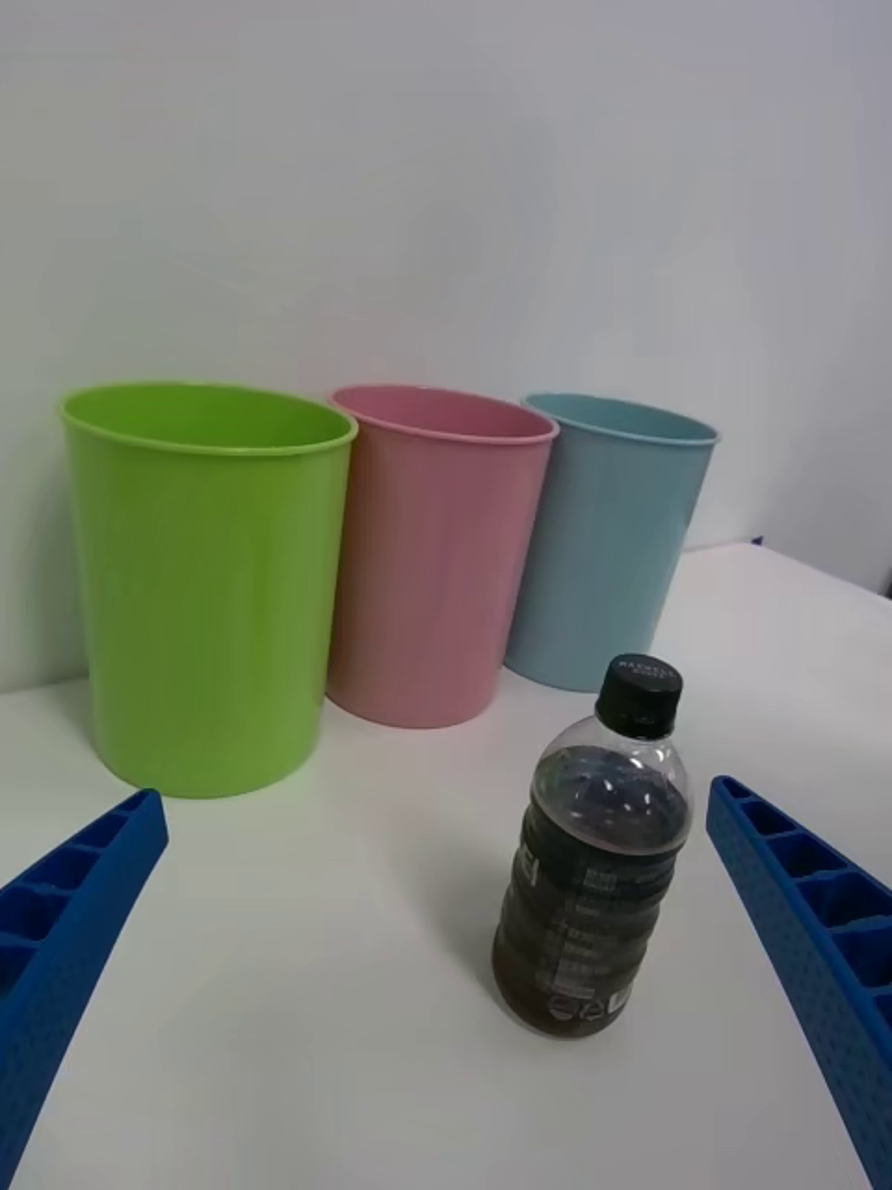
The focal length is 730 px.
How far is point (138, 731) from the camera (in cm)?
42.5
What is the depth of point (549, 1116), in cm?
30.1
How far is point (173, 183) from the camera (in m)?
0.437
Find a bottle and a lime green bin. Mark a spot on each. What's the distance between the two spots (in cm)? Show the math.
Bottle: pixel (604, 820), depth ≈ 28.9 cm
Lime green bin: pixel (209, 555), depth ≈ 37.5 cm
Gap in the image plane ≈ 21.5 cm
Depth gap = 37.5 - 28.9 = 8.6 cm
Distance = √(gap in the image plane² + depth gap²) = √(21.5² + 8.6²) = 23.2 cm
